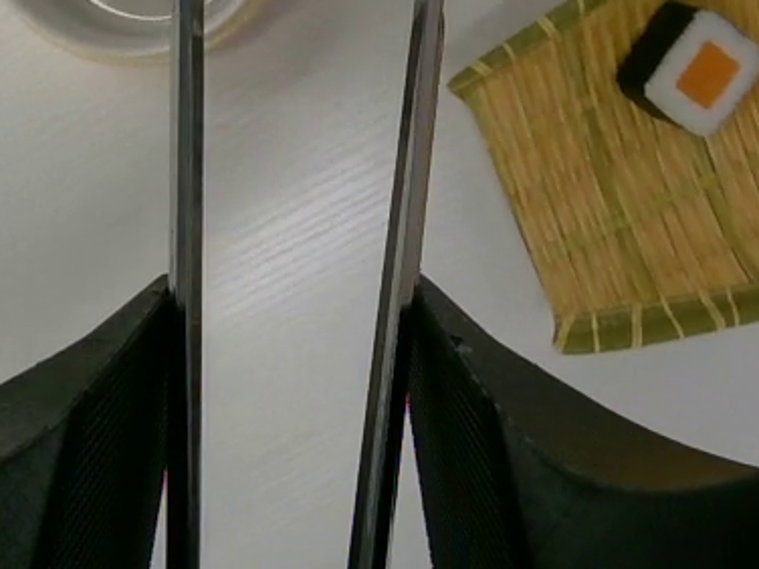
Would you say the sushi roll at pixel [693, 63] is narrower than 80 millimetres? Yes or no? Yes
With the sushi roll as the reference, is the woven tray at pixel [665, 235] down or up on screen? Down
